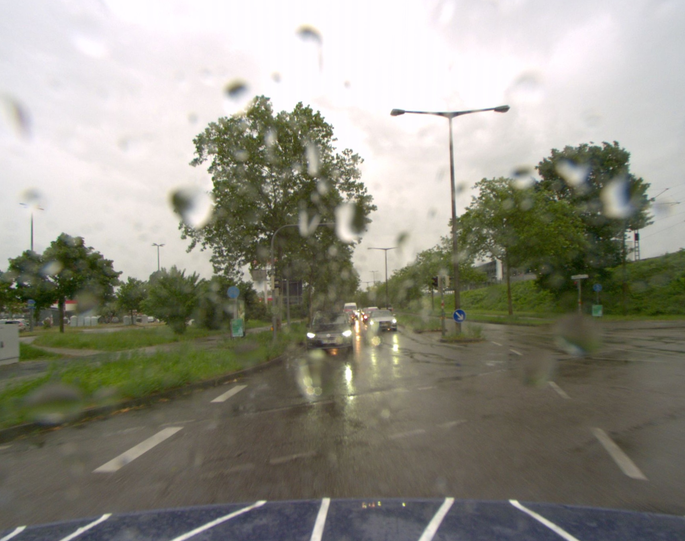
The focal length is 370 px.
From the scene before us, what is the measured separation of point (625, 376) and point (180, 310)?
23.4 metres

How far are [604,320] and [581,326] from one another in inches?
224

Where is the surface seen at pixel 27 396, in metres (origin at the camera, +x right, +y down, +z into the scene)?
(-5.77, 2.30, 6.19)

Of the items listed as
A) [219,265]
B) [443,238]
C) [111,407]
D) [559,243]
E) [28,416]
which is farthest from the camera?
[443,238]

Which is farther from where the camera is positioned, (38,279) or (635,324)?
(635,324)

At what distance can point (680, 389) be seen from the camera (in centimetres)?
699

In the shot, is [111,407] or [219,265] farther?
[219,265]

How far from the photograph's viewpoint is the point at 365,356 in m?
13.1

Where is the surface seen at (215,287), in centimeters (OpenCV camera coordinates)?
(-1123, 161, 3171)

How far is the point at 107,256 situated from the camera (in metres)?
27.5

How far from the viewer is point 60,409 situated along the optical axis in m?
5.59

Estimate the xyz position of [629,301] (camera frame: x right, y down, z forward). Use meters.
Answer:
(26.26, 3.03, 34.78)

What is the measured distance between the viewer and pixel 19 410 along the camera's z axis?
16.3 feet

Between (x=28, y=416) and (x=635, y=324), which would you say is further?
(x=635, y=324)

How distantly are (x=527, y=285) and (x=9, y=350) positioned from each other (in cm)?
6819

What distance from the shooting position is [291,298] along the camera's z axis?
25.3 metres

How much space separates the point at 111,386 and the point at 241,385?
2.79 metres

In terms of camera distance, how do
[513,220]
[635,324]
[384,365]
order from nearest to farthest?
[384,365] < [635,324] < [513,220]

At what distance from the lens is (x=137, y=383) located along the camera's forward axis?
7328 mm

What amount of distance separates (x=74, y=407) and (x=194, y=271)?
2196 centimetres

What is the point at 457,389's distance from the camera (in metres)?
7.42

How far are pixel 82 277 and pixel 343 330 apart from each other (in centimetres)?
1931

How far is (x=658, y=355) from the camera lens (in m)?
11.4
